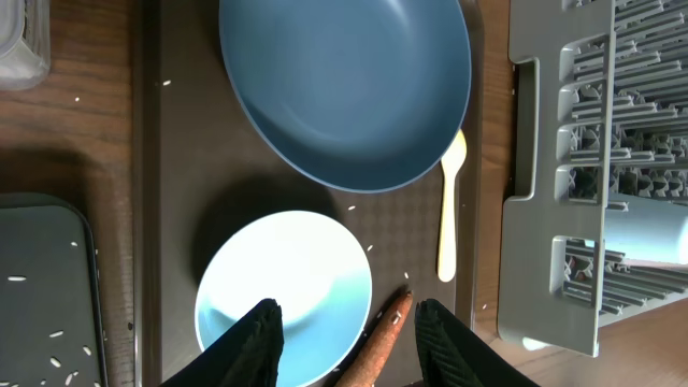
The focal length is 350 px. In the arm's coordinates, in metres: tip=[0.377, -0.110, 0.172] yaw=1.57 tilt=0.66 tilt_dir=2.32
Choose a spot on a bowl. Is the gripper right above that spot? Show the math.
Bowl: pixel (292, 259)
Going straight down, the gripper lands at: (232, 243)
Error right in the image ≈ 0.053 m
Error up in the image ≈ -0.022 m
Image right, in the arm's axes = (cos(yaw), sin(yaw)) = (cos(1.57), sin(1.57)) = (0.001, 1.000)
Image up, in the arm's axes = (-sin(yaw), cos(yaw)) = (-1.000, 0.001)
Move = error right × image right + error up × image up = 0.053 × (0.001, 1.000) + (-0.022) × (-1.000, 0.001) = (0.022, 0.053) m
Goal = tip + move = (0.377, -0.110) + (0.022, 0.053) = (0.399, -0.057) m
Distance to move = √(0.022² + 0.053²) = 0.057 m
Lined up (within 0.02 m)? 0.057 ≥ 0.02, so no
